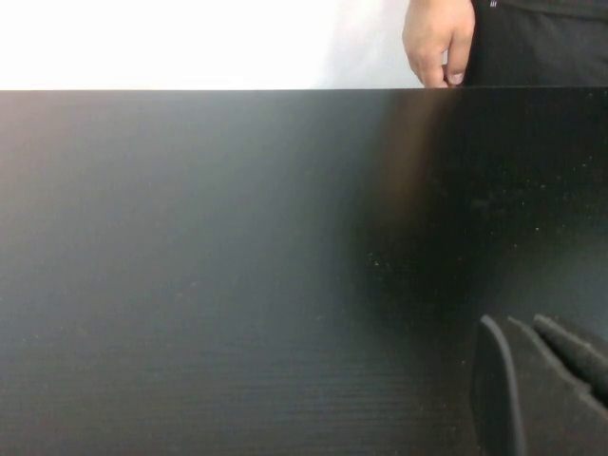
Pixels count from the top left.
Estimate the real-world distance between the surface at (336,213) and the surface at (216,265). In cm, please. 9 cm
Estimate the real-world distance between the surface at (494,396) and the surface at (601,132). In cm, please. 45 cm
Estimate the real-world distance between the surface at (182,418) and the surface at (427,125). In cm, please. 32 cm
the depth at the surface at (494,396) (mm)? 87 mm
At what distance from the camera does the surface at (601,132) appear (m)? 0.47 m
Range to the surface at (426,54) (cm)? 56 cm
